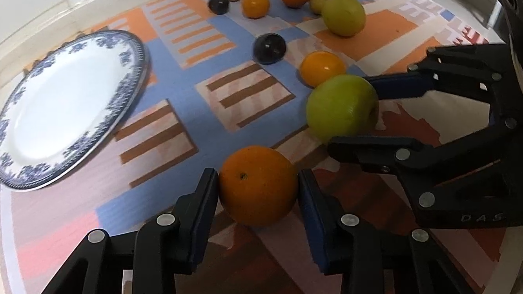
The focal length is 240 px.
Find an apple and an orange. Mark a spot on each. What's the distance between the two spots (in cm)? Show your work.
Apple: at (338, 108), depth ≈ 13.3 cm
Orange: at (258, 183), depth ≈ 10.8 cm
Difference in the image plane ≈ 5.8 cm
Depth difference = 13.3 - 10.8 = 2.5 cm
Distance = sqrt(difference in the image plane^2 + depth difference^2) = sqrt(5.8^2 + 2.5^2) = 6.3 cm
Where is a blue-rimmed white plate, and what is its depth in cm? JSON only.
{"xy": [63, 113], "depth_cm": 18.1}
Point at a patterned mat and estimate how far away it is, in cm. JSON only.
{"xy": [181, 67], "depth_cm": 22.0}
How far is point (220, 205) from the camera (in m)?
0.14
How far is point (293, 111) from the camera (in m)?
0.18
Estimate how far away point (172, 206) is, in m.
0.14
